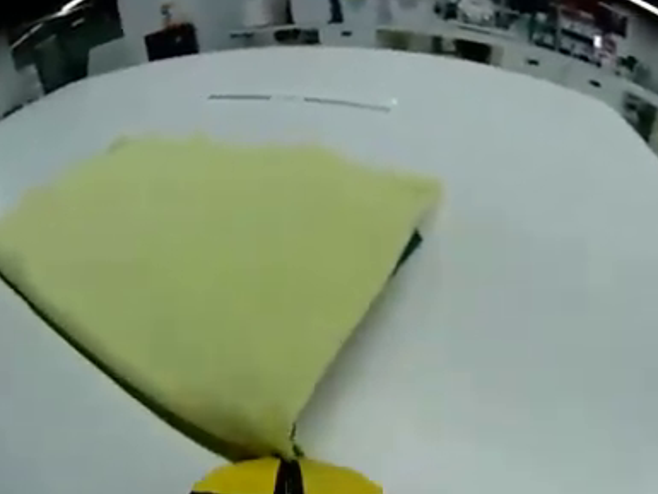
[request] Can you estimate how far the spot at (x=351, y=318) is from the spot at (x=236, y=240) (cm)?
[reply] About 8.0 centimeters apart.
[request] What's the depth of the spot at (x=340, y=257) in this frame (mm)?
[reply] It's 179 millimeters away.
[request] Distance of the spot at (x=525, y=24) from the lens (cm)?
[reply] Around 409.0 centimeters.
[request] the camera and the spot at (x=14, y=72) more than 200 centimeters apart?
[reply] yes
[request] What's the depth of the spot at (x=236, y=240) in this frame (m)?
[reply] Depth: 0.193 meters.
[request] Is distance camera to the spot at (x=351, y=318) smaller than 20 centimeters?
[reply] yes
